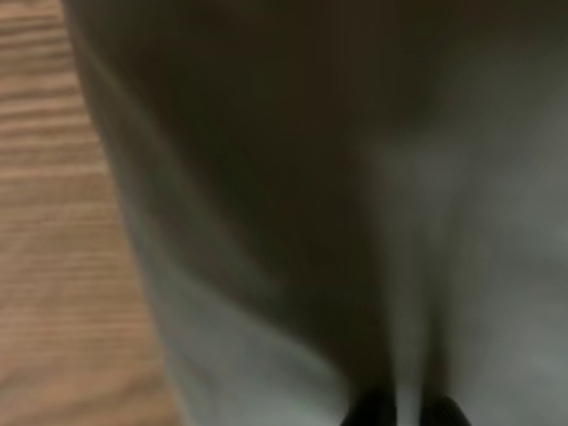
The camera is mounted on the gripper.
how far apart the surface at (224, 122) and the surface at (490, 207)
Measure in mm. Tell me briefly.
It comes to 51 millimetres.
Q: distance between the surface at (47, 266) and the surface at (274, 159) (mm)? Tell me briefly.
Roughly 65 millimetres.
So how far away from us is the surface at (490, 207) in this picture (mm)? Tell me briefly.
It's 113 millimetres away.
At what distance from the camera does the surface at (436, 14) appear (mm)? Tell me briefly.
Around 94 millimetres.
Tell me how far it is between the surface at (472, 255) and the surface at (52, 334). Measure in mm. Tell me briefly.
Around 107 millimetres, point to point.
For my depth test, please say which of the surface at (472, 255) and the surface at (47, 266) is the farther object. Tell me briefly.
That would be the surface at (47, 266).
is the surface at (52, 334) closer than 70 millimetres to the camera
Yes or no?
no
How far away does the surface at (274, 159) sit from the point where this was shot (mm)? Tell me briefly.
Roughly 117 millimetres.
